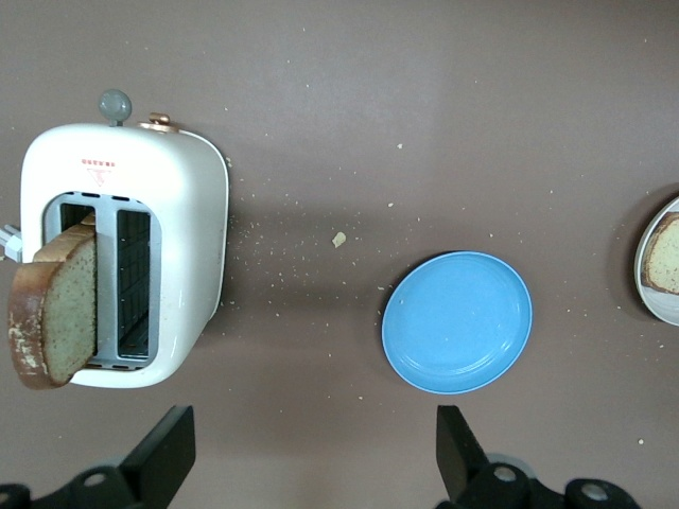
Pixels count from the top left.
Q1. To push the blue plate @ (458, 315) off the farther of the photo's left and right edges, which side of it do I poke, right or left? Return JSON.
A1. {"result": "right"}

Q2. Should the camera swing right or left to bring the blue plate @ (458, 315) toward the centre of the view? Return JSON.
A2. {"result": "right"}

Q3. Measuring x from the photo's centre, increasing to the right, is the toaster's horizontal error positive or negative? Return JSON.
A3. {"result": "negative"}

Q4. If the photo were rotated 360 degrees, which side would the toaster end up on, right or left? Return JSON.
A4. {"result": "left"}

